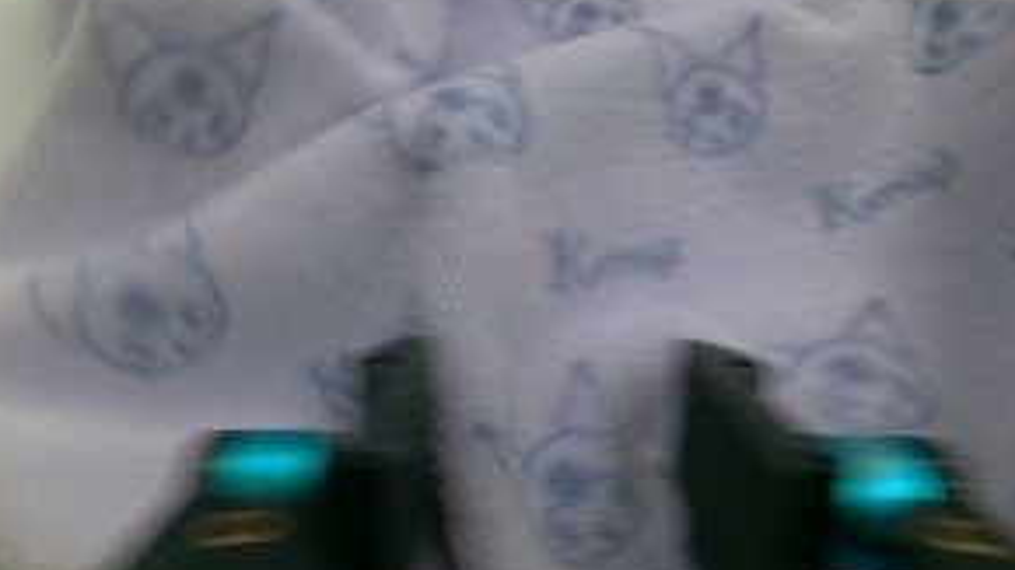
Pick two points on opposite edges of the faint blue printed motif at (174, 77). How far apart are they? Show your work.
Actual size ~ 2.1 cm
Opposite edges: (109, 71), (259, 86)
Apparent size = sqrt((259 - 109)**2 + (86 - 71)**2) = 151 px
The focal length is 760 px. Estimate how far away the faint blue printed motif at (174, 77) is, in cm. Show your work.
Distance from the camera = focal length * actual size / apparent size = 760 * 2.1 / 151 = 10.6 cm
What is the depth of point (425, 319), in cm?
9.9
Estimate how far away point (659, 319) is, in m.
0.104
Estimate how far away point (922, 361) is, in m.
0.104
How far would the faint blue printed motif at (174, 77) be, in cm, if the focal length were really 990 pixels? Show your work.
Distance from the camera = focal length * actual size / apparent size = 990 * 2.1 / 151 = 13.8 cm
